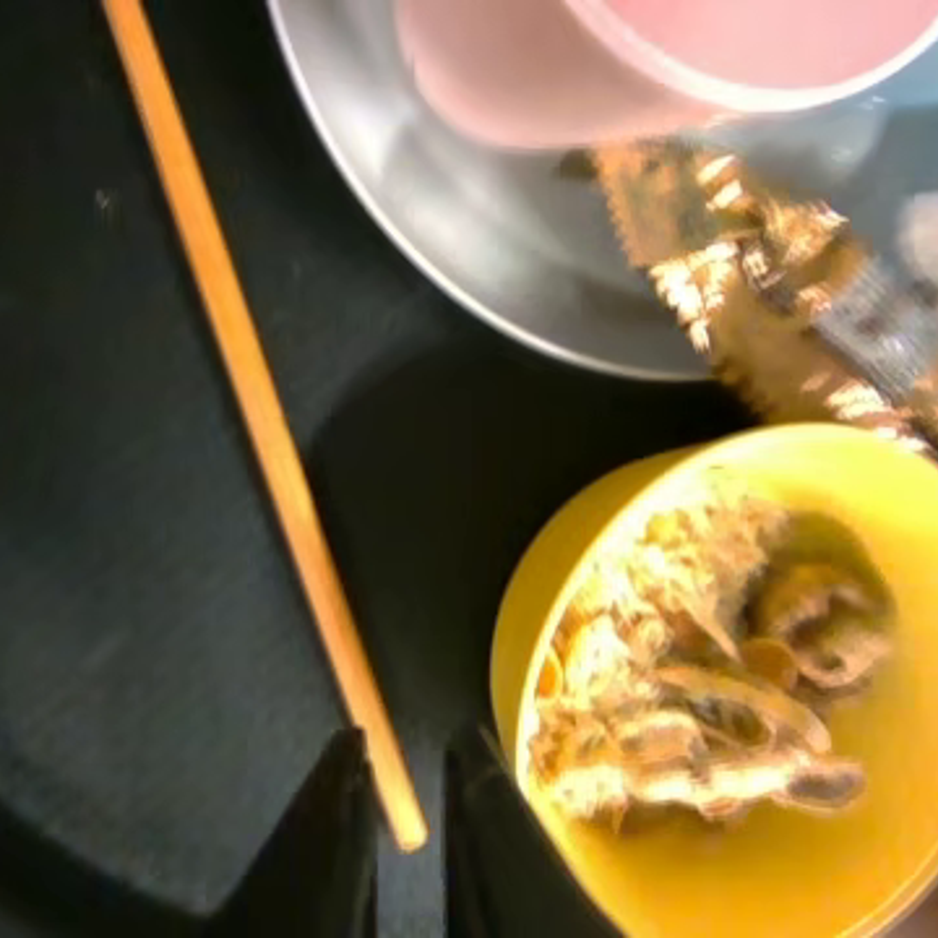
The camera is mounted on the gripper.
How far is the wooden chopstick located at (x=256, y=418) laterally from where the fingertips are?
Answer:
It comes to 3.4 cm left.
Work out how far the gripper fingertips are from the pale plate located at (x=441, y=225).
Answer:
The pale plate located at (x=441, y=225) is 11.3 cm away.
Depth of the wooden chopstick located at (x=256, y=418) from the viewer?
Answer:
It's 18.2 cm away.
